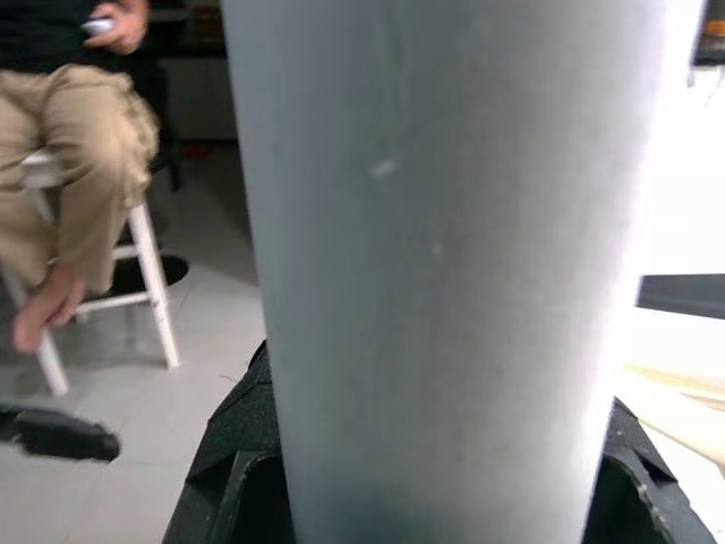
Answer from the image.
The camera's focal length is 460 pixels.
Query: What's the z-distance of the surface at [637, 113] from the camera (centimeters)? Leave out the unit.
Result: 5.3
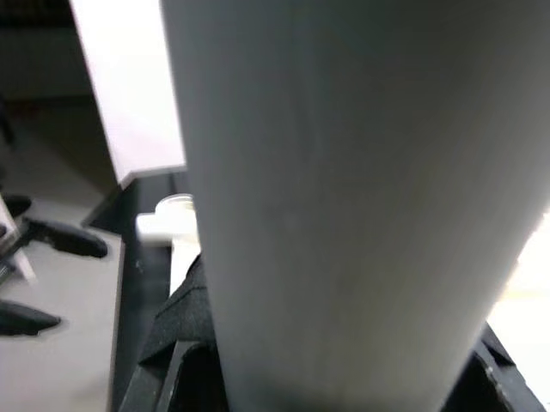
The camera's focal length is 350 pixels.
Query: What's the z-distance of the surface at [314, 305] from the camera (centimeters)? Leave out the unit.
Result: 7.3
